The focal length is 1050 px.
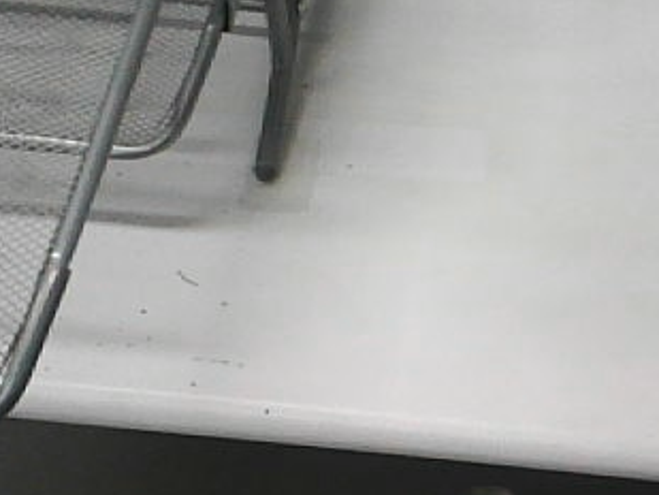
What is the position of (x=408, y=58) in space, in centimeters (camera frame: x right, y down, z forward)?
(3.7, -8.9, 50.0)

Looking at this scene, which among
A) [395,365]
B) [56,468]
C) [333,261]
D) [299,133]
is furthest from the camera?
[56,468]

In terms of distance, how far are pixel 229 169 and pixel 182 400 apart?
4.37 inches

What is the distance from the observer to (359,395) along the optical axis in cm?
40.4

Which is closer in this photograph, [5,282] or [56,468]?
[5,282]

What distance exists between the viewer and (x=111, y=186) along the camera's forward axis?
472 millimetres

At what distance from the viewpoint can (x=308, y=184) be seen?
1.519 ft

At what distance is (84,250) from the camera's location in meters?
0.455

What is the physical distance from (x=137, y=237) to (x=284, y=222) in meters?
0.062

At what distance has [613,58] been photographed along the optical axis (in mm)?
489

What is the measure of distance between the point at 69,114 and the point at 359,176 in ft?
0.442

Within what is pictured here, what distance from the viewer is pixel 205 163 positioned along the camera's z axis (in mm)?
475

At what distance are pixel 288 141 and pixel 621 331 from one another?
0.171 m

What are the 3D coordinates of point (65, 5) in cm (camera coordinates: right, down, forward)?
(-12.5, -11.5, 52.8)

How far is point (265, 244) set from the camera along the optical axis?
1.469ft

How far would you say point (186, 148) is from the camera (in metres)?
0.481

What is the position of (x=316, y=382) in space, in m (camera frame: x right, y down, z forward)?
(-0.005, 0.053, 0.409)

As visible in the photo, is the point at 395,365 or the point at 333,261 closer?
the point at 395,365

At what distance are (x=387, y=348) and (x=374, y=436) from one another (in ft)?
0.118

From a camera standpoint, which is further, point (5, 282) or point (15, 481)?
point (15, 481)

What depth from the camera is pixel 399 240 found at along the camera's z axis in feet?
1.450

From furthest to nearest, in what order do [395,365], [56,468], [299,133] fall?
[56,468], [299,133], [395,365]

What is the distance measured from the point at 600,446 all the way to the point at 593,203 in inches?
4.41
